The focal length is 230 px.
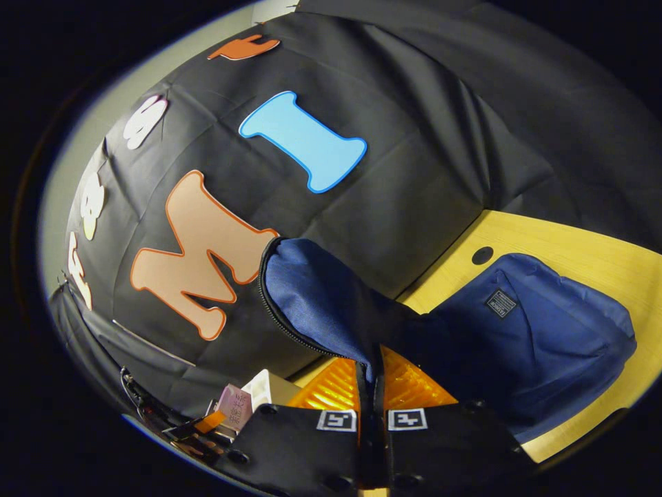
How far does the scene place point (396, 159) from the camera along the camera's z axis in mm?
430

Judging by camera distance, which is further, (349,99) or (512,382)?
(349,99)

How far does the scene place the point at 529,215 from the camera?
41.3 centimetres

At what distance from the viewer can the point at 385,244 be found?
46.8 centimetres

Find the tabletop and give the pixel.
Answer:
(620, 262)

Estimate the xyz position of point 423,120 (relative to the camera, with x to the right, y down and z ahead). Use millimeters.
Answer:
(201, -351, 407)

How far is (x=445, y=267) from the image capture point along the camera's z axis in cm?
48.6

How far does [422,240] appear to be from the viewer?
0.482 metres

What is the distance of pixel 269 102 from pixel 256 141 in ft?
0.409

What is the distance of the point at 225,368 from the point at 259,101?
31.52 inches

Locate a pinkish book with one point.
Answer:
(234,404)

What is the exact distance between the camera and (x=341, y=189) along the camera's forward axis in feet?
1.444

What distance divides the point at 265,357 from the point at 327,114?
695mm

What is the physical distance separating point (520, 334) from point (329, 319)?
0.876ft

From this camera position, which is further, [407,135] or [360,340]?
[407,135]

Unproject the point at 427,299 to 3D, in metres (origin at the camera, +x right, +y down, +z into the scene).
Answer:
(0.217, 0.132, 0.452)

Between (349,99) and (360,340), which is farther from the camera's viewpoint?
(349,99)

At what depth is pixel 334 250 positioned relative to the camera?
46.0 cm

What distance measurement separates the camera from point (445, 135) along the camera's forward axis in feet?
1.358
